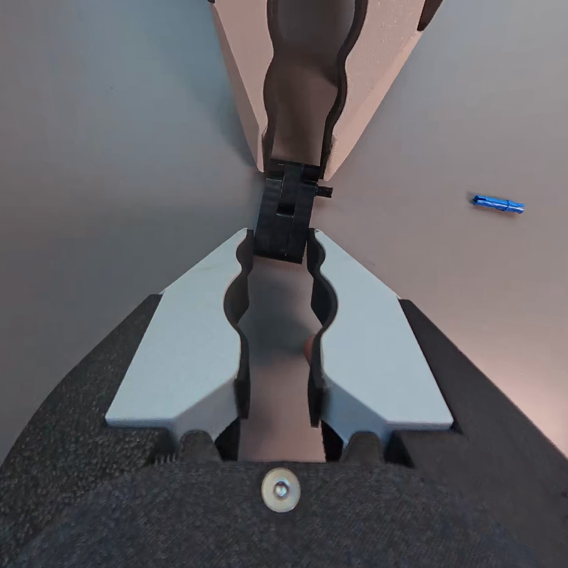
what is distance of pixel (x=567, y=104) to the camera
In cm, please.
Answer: About 16.8 centimetres.
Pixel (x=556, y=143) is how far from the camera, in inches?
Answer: About 6.6 inches.
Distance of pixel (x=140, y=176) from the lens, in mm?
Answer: About 151 millimetres.
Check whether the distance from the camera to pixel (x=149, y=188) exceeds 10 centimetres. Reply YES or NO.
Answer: YES.
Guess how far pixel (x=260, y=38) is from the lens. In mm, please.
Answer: About 108 millimetres.
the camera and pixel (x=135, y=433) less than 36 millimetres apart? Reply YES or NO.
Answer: NO.
